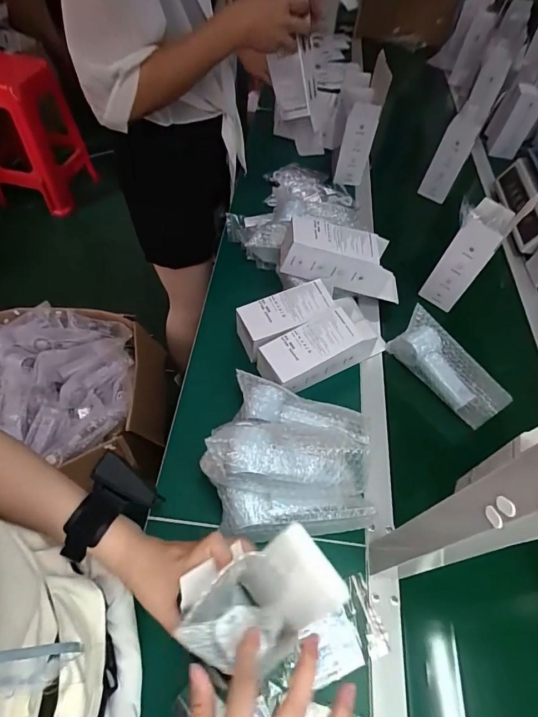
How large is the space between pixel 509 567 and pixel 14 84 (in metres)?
2.18

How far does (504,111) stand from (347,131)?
0.52 meters

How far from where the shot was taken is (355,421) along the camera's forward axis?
22.60 inches

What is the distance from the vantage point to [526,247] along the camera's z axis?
874mm

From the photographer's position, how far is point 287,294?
2.223 ft

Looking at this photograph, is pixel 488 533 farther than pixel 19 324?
No

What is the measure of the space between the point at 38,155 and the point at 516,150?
1899mm

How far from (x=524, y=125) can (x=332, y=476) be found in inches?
44.11

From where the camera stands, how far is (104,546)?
37.1cm

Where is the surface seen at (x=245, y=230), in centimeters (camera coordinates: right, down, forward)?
(-5.0, -27.7, 87.2)

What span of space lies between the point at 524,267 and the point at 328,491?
722 millimetres

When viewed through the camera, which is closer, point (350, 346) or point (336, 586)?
point (336, 586)

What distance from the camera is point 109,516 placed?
1.266 ft

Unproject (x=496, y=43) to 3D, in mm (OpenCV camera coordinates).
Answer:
(591, -818, 1047)

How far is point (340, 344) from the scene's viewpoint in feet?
2.10

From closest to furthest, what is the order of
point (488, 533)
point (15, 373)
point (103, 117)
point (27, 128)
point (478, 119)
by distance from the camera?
point (488, 533) → point (103, 117) → point (478, 119) → point (15, 373) → point (27, 128)

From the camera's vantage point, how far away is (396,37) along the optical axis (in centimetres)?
147.2

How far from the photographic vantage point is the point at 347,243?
695 millimetres

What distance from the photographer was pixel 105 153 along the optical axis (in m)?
1.84

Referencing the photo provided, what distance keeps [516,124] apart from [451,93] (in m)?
0.48

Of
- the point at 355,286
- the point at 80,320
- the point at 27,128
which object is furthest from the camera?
the point at 27,128

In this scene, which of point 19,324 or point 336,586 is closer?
point 336,586

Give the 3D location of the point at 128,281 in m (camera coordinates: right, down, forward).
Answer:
(-0.672, -0.368, 1.920)
